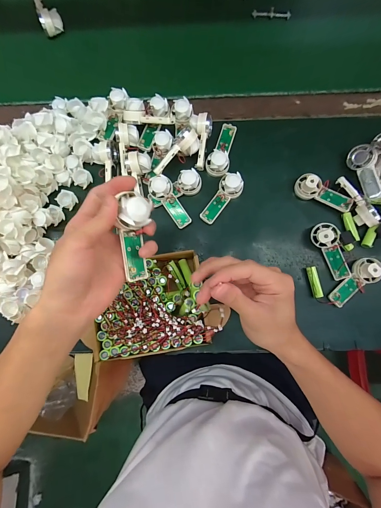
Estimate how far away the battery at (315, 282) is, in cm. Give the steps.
Edges: (310, 266), (319, 298)
True size ≈ 5.4 cm
Size in the image = sqrt((319 - 310)^2 + (298 - 266)^2) = 33 px
Focal length ≈ 250 px
Distance = focal length * true size / size in the image = 250 * 5.4 / 33 = 40.9 cm
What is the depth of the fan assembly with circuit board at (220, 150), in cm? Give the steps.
Edges: (225, 123), (214, 177)
True size ≈ 9.3 cm
Size in the image = sqrt((225 - 214)^2 + (177 - 123)^2) = 55 px
Distance = focal length * true size / size in the image = 250 * 9.3 / 55 = 42.3 cm
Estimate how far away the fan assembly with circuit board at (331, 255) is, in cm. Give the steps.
Edges: (318, 224), (349, 276)
True size ≈ 9.7 cm
Size in the image = sqrt((349 - 318)^2 + (276 - 224)^2) = 61 px
Distance = focal length * true size / size in the image = 250 * 9.7 / 61 = 39.8 cm
